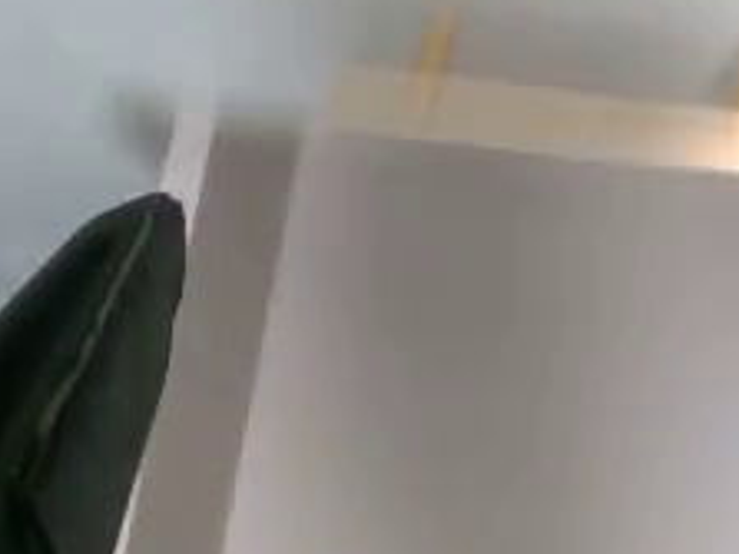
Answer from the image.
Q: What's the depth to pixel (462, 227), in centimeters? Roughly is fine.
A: 60 centimeters
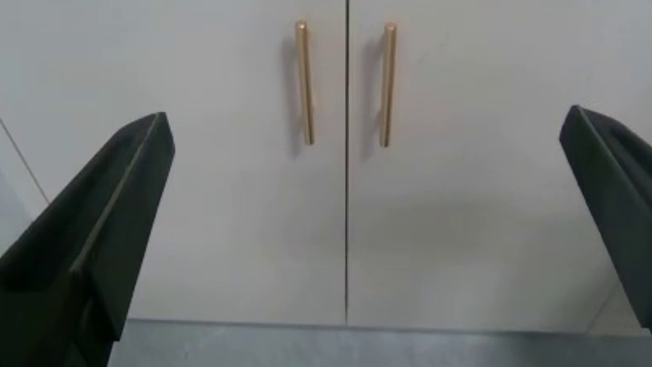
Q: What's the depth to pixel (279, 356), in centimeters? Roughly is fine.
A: 92 centimeters
